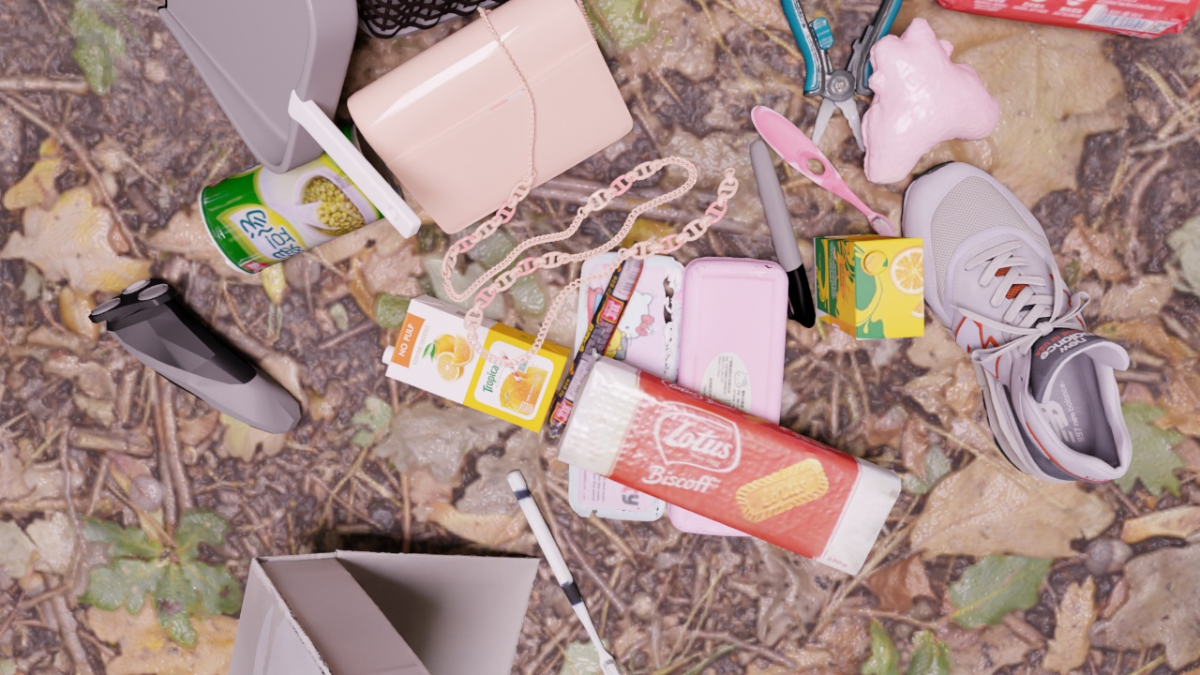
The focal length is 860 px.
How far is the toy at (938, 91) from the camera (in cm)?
57.1
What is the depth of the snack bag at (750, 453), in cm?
58.5
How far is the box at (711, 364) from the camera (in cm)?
61.9
